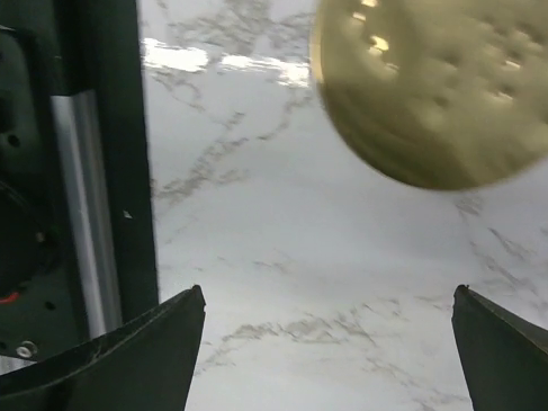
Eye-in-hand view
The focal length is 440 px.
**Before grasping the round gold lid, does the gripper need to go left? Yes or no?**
no

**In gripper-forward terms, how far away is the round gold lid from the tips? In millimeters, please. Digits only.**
32

